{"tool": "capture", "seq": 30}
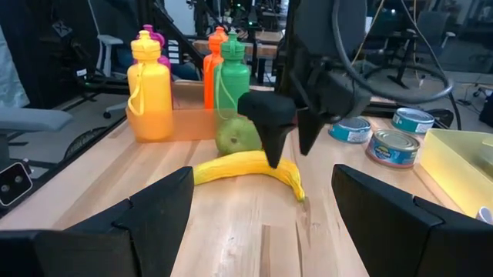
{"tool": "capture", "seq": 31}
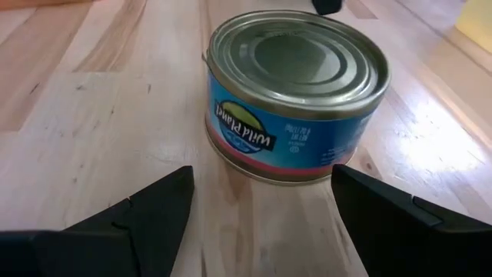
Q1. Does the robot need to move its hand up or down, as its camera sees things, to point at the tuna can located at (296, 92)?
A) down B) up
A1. B)

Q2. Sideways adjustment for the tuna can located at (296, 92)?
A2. 0.9 cm to the right

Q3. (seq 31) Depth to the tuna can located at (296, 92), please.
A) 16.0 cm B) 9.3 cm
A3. B)

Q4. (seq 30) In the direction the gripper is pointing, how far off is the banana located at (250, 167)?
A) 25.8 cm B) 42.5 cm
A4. A)

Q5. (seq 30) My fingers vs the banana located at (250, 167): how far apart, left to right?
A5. 0.3 cm to the left

